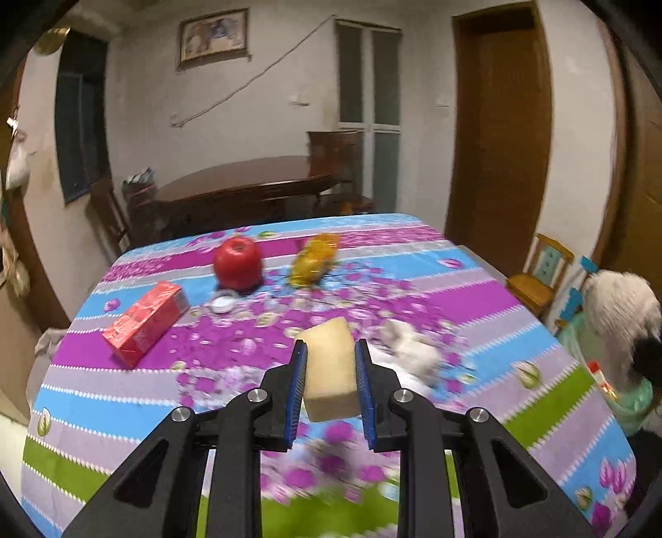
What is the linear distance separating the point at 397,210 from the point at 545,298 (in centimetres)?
176.4

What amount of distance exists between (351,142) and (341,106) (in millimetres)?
428

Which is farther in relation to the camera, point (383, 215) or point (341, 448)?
point (383, 215)

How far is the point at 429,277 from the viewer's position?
37.7 centimetres

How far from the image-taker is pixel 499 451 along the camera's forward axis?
47mm

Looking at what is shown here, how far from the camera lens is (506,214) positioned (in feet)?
4.89

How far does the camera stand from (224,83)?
56.02 inches

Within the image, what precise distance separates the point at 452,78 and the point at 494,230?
49.89 inches

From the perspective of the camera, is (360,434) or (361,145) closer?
(360,434)

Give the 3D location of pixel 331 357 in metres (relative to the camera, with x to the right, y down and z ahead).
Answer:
(0.000, 0.034, 0.111)

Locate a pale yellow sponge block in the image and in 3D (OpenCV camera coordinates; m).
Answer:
(331, 368), at (0.000, 0.038, 0.107)

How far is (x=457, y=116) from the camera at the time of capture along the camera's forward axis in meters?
1.45

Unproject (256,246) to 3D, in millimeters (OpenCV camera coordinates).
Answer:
(-105, -51, 346)

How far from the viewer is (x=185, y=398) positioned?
0.20m

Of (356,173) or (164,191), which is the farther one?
(356,173)

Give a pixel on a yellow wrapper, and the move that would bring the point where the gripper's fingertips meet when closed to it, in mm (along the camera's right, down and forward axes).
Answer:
[314,259], offset (-23, -67, 227)

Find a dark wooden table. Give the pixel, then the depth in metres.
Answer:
[244, 190], 0.931 metres

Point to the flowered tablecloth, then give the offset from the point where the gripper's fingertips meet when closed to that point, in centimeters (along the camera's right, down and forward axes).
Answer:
(455,298), offset (17.8, -1.1, 20.2)

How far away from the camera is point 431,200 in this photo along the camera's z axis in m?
2.10

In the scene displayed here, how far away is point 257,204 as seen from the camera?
1.03 m

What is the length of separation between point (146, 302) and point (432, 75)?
8.107 feet

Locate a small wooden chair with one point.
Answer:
(538,277)

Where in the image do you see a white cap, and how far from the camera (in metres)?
(222, 301), 0.329 metres
